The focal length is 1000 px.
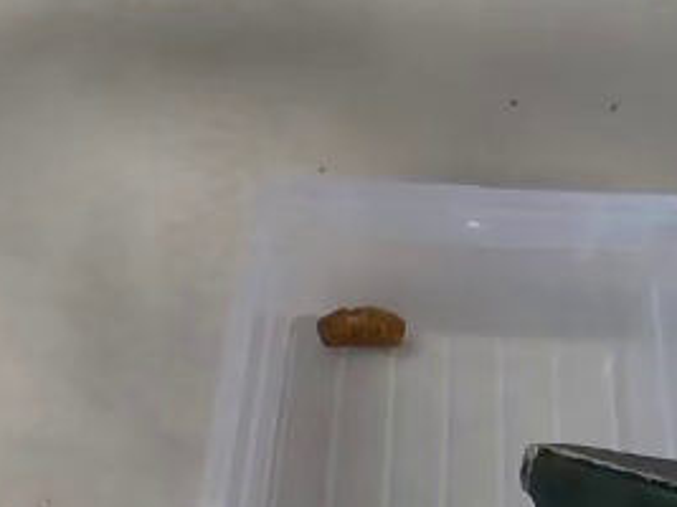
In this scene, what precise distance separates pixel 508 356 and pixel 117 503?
107 millimetres

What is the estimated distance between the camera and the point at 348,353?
0.266 m

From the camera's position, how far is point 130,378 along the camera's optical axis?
0.258 metres

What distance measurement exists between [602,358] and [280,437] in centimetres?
8.3

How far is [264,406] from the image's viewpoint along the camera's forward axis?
0.830 feet

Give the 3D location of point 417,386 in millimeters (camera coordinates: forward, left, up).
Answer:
(263, -20, -34)

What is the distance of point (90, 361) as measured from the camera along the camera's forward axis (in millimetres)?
260

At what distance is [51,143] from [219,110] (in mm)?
52

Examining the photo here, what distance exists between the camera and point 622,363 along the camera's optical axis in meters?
0.265

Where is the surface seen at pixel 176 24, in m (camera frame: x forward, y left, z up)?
(0.333, 0.053, 0.075)

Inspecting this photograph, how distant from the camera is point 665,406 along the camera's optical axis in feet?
0.831

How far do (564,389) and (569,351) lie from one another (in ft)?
0.035

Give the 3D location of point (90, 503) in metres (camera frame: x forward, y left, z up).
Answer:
(0.237, 0.061, -0.062)

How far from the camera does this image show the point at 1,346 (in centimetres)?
26.1

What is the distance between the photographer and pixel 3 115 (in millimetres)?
311

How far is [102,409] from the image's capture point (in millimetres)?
252

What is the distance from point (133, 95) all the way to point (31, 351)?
0.094 meters
